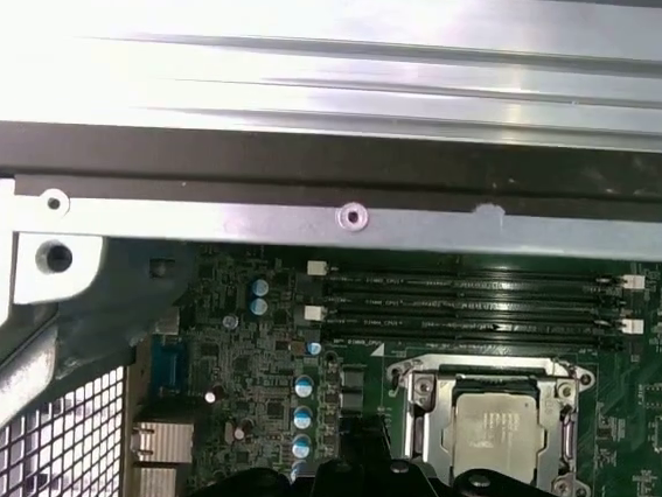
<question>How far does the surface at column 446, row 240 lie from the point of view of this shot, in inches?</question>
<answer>3.1 inches</answer>
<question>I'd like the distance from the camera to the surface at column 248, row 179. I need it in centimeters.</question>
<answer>7.7 centimeters</answer>
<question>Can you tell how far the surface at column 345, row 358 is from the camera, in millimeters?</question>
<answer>224 millimeters</answer>
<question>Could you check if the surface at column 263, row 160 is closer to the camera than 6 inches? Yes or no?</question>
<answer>Yes</answer>
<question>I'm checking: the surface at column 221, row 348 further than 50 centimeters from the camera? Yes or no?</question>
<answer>No</answer>
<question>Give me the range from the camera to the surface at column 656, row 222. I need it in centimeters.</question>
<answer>7.8 centimeters</answer>
